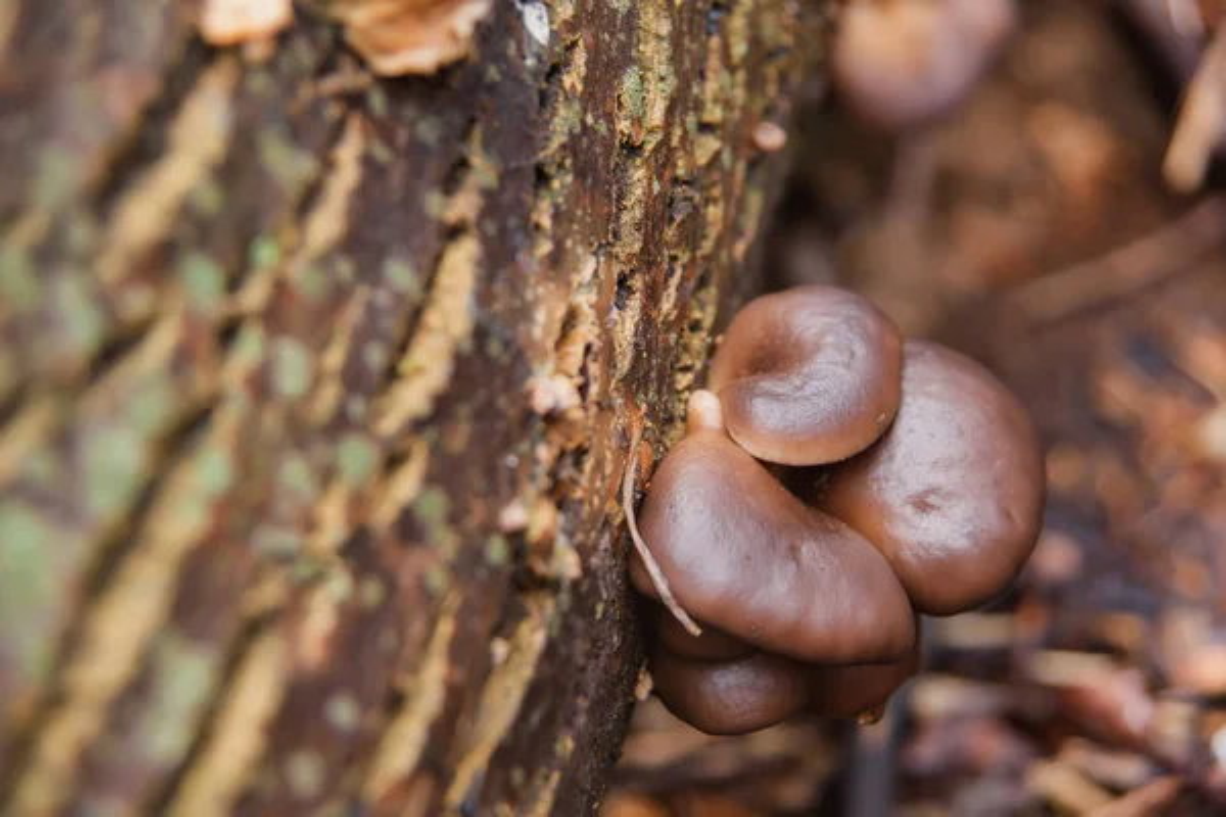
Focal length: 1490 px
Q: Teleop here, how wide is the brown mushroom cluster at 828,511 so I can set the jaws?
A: 0.070 m.
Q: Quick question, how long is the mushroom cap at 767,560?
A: 0.044 m.
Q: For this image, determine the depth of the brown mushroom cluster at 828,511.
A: 0.244 m.
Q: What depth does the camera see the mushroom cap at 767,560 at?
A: 0.214 m.
